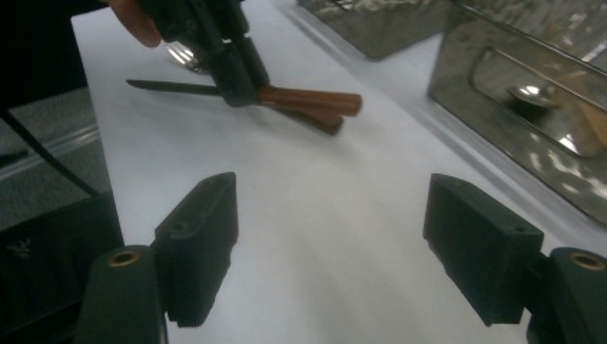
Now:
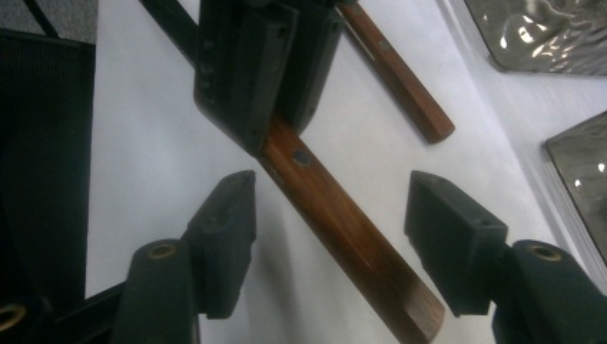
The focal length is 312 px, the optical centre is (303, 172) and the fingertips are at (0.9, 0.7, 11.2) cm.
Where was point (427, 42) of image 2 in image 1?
[316, 72]
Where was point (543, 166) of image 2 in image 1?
[432, 108]
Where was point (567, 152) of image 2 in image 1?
[444, 88]
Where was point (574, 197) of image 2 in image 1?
[463, 118]
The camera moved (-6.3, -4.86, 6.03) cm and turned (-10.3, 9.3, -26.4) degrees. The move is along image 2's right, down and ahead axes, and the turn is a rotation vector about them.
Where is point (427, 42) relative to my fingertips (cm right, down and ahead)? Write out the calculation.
Same point in image 1: (316, 72)
Lens distortion: small
Without the rotation = (316, 72) rotated by (10.3, -9.3, 26.4) degrees = (326, 14)
Parallax in x = 326 - 427 = -101 px
Pixels from centre = 326 - 303 = 23 px
Depth = (focal length · move right - pixels from centre · move ahead) / parallax = (312 · (-6.3) - 23 · 6.03) / (-101) = (-1965.6 - 138.69) / (-101) = -2104.29 / (-101) = 20.8 cm
Right of the camera = (x - centre x) · depth / focal length = (427 - 303) · 20.8 / 312 = 8.3 cm
Down from the camera = (y - centre y) · depth / focal length = (42 - 172) · 20.8 / 312 = -8.7 cm
Offset = (right, down, depth) - fingertips = (8.3, -8.7, 20.8) - (0.9, 0.7, 11.2) = (7.4, -9.4, 9.6) cm
Between the fingers? no
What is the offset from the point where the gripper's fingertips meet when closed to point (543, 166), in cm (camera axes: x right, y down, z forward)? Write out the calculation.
Same point in image 1: (432, 108)
Lens distortion: small
Without the rotation = (432, 108) rotated by (10.3, -9.3, 26.4) degrees = (408, 107)
Parallax in x = 408 - 543 = -135 px
Pixels from centre = 408 - 303 = 105 px
Depth = (focal length · move right - pixels from centre · move ahead) / parallax = (312 · (-6.3) - 105 · 6.03) / (-135) = (-1965.6 - 633.15) / (-135) = -2598.75 / (-135) = 19.2 cm
Right of the camera ≈ 14.9 cm
Down from the camera ≈ -0.3 cm
Offset = (right, down, depth) - fingertips = (14.9, -0.3, 19.2) - (0.9, 0.7, 11.2) = (14.0, -1.0, 8.0) cm
Between the fingers? no
